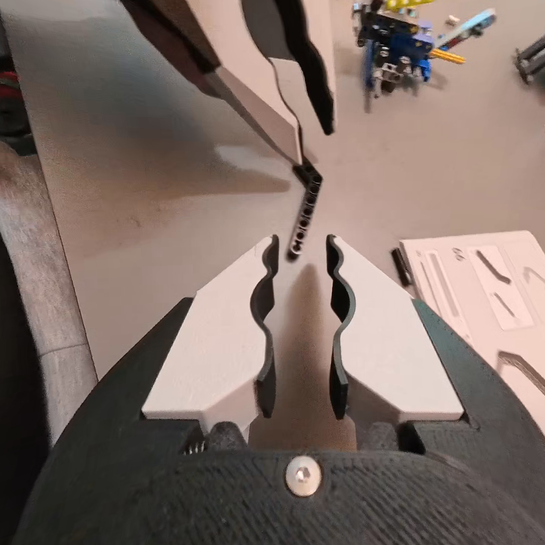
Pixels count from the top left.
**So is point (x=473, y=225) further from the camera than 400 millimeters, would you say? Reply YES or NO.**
NO

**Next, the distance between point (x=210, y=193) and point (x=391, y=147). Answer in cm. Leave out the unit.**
13.2

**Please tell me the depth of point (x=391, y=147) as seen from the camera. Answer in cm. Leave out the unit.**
20.6

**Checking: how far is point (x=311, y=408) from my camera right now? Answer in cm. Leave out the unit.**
14.6

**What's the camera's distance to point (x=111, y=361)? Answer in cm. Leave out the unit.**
14.3

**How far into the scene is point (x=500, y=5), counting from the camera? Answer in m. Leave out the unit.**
0.289

